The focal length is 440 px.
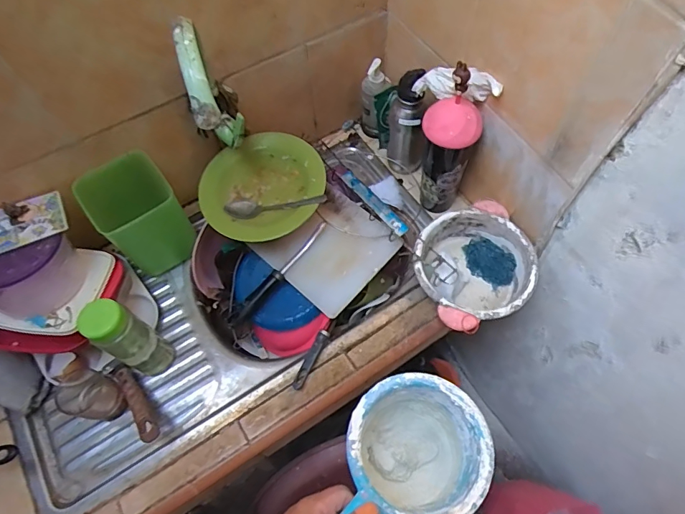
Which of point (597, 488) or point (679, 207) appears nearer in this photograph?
point (679, 207)

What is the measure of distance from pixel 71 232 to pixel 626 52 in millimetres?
826

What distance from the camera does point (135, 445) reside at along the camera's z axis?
0.74m

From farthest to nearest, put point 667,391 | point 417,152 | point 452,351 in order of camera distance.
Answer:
point 452,351 → point 417,152 → point 667,391

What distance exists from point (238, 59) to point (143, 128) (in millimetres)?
218

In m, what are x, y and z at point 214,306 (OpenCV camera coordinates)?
(-0.262, 0.102, 0.912)

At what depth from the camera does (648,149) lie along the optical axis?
49.3 cm

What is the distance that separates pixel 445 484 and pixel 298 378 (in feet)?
0.98

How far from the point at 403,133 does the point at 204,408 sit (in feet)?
2.01

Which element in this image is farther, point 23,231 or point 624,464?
point 624,464

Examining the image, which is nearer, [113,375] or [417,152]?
[113,375]

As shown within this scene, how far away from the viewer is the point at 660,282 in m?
0.57

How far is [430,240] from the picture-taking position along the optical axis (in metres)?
0.80

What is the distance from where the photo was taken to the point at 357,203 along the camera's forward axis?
2.722 feet

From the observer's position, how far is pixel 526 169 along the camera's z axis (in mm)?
690

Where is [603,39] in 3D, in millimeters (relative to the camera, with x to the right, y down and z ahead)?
(286, -238, 475)

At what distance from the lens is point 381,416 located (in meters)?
0.57

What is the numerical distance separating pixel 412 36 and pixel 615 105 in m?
0.41

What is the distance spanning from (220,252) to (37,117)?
0.35 metres

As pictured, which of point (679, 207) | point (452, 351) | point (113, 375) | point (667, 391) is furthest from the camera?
point (452, 351)

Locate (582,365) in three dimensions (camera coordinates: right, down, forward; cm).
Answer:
(45.3, 20.4, 82.1)

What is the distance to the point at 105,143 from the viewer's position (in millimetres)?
755

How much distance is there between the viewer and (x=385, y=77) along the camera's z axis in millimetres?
897
